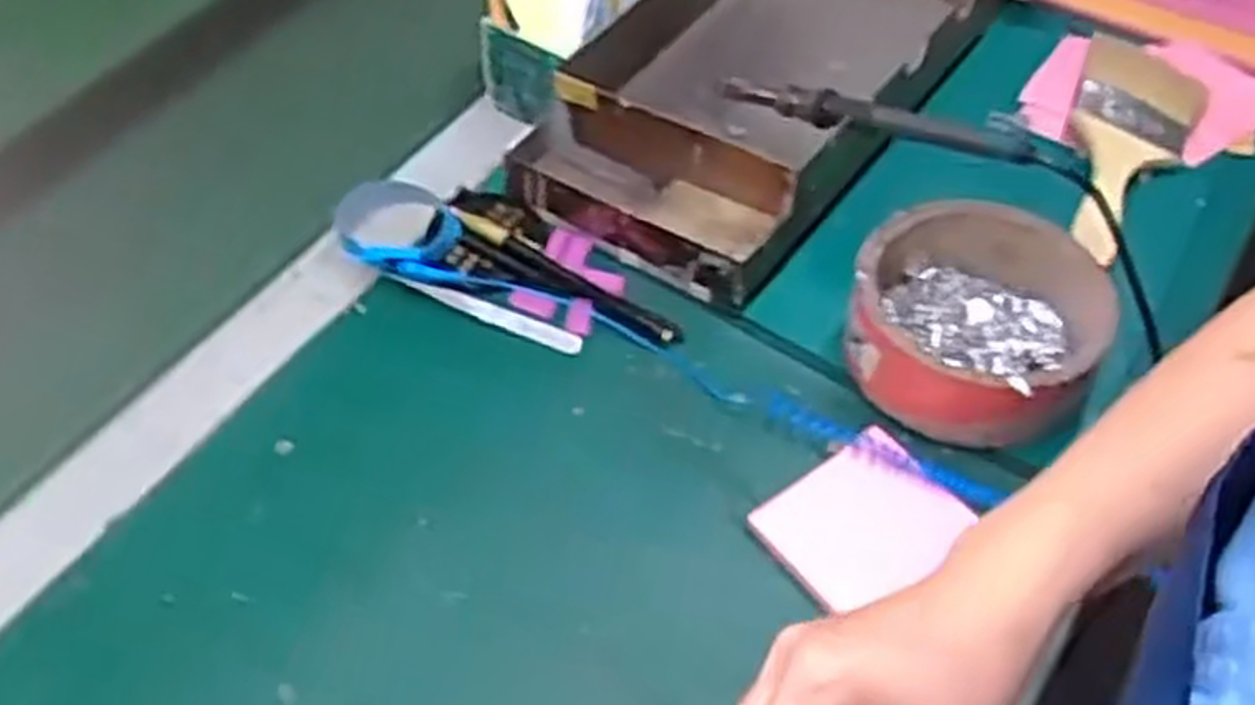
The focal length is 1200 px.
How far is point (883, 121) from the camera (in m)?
0.655
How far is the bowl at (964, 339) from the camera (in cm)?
62.1
